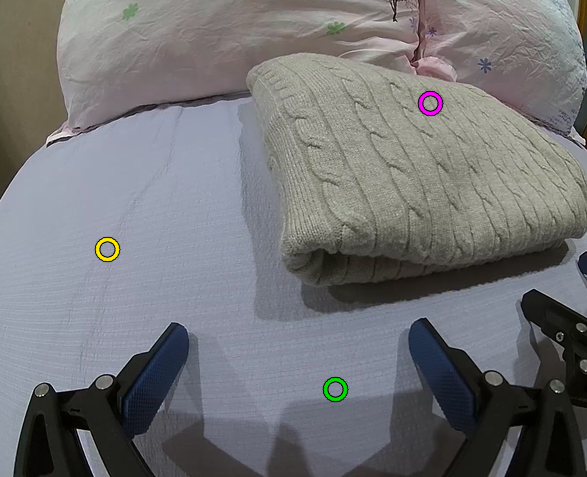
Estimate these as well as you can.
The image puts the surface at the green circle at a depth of 92 millimetres.
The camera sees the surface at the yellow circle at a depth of 136 millimetres.
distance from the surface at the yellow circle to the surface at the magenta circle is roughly 212 millimetres
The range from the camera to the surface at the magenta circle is 126 millimetres.
